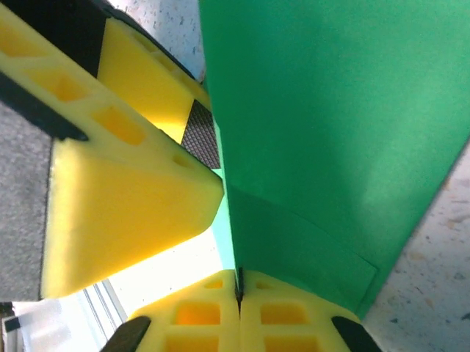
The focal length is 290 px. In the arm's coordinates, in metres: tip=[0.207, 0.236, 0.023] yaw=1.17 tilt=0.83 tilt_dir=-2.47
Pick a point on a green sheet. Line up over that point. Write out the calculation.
Green sheet: pixel (340, 97)
Where the gripper would land: (265, 273)
Gap right in the image ≈ 0.026 m
Gap up in the image ≈ 0.058 m
Image right, in the arm's axes = (cos(yaw), sin(yaw)) = (cos(1.17), sin(1.17)) = (0.390, 0.921)
Image up, in the arm's axes = (-sin(yaw), cos(yaw)) = (-0.921, 0.390)
Move = gap right × image right + gap up × image up = 0.026 × (0.390, 0.921) + 0.058 × (-0.921, 0.390) = (-0.043, 0.047) m
New position = tip + move = (0.207, 0.236) + (-0.043, 0.047) = (0.164, 0.283) m
Length of the move = √((-0.043)² + 0.047²) = 0.064 m
Lined up already (within 0.02 m)? 0.064 ≥ 0.02, so no
